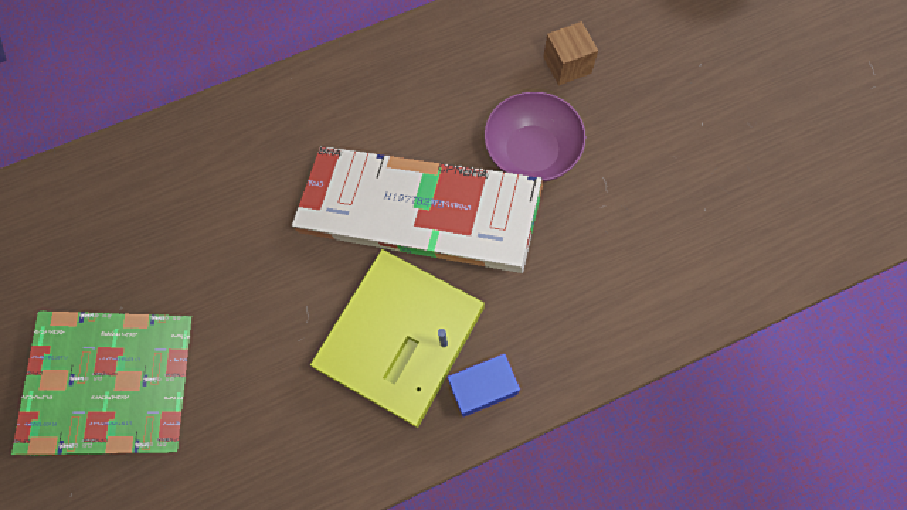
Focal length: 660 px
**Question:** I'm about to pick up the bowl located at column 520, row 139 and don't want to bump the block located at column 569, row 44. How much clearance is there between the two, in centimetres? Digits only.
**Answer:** 3.6

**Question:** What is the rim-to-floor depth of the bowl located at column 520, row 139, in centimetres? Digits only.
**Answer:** 3.1

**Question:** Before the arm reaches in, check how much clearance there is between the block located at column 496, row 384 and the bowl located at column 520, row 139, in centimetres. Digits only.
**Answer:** 19.3

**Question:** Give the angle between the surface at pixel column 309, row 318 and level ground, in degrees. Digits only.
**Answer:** 0

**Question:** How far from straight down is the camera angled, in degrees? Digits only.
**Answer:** 19

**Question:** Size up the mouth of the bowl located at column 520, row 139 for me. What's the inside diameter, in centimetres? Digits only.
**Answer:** 10.8

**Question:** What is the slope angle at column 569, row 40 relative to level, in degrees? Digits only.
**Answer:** 0

